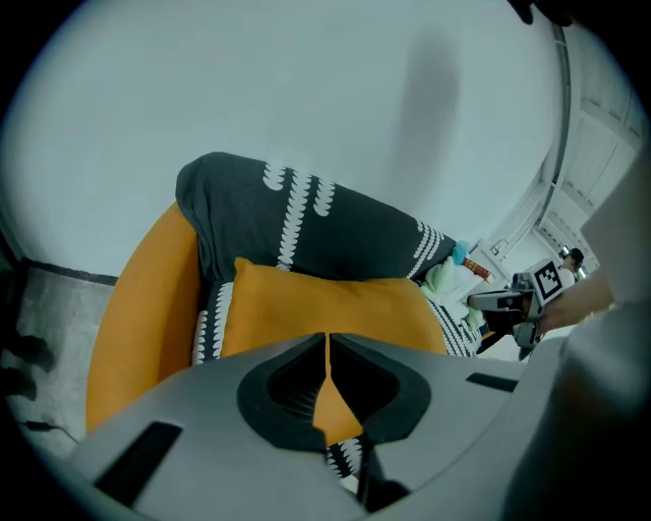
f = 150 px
How far away from the viewer does the point at x=199, y=359 sit? Answer: 219mm.
Give the depth of the point at x=259, y=311 relative to the camera. Answer: 236mm.
Need the closer of the point at x=322, y=259 and the point at x=299, y=155 to the camera. Answer: The point at x=299, y=155.
distance camera the point at x=392, y=228 Answer: 512mm.
